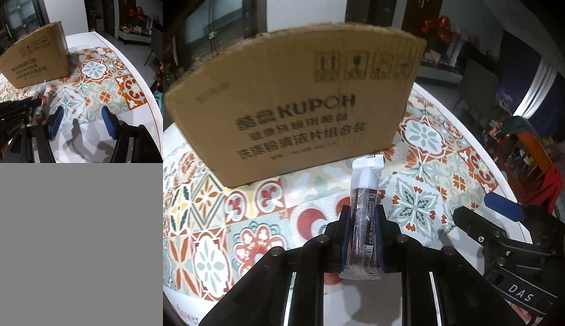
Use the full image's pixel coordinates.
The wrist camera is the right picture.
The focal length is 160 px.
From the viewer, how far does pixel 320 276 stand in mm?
54

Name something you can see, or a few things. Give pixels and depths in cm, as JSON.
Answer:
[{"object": "cardboard box", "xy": [293, 100], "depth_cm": 10.0}, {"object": "long snack bar", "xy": [364, 212], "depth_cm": 11.2}]

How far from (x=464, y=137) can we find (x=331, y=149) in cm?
27.4

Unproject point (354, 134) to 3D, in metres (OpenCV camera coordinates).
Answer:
(-0.008, -0.038, 0.161)

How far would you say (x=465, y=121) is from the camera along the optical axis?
1.570 meters

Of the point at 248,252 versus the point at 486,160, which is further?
the point at 486,160

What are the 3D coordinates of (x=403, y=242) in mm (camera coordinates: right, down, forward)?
(22, 39, 75)

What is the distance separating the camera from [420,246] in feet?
0.232

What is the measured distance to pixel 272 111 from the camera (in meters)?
0.099

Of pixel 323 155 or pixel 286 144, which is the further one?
pixel 323 155

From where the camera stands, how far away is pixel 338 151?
0.573 feet

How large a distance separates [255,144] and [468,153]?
1.060ft

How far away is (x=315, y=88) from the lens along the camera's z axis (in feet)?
0.327

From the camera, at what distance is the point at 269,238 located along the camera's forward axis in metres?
0.130

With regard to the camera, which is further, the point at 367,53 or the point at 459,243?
the point at 459,243

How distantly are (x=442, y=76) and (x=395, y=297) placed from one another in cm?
290.7

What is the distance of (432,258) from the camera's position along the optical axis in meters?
0.066

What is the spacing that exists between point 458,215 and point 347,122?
13.3cm
